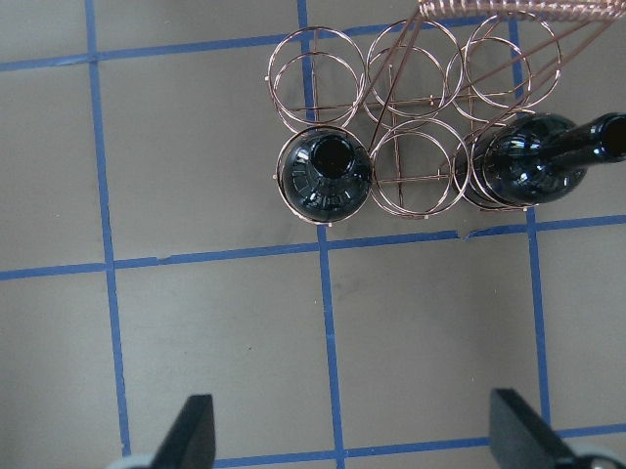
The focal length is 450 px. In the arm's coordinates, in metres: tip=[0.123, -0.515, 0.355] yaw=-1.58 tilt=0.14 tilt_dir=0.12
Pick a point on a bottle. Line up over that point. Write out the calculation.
Bottle: at (535, 160)
Going straight down, the gripper lands at: (332, 298)
Gap right in the picture ≈ 0.150 m
Gap up in the picture ≈ 0.118 m
Picture right, in the arm's axes = (cos(yaw), sin(yaw)) = (cos(-1.58), sin(-1.58)) = (-0.009, -1.000)
Picture up, in the arm's axes = (-sin(yaw), cos(yaw)) = (1.000, -0.009)
Move = gap right × picture right + gap up × picture up = 0.150 × (-0.009, -1.000) + 0.118 × (1.000, -0.009) = (0.117, -0.151) m
Goal = tip + move = (0.123, -0.515) + (0.117, -0.151) = (0.240, -0.666) m
Length of the move = √(0.117² + (-0.151)²) = 0.191 m
Lined up already (within 0.02 m)? 0.191 ≥ 0.02, so no
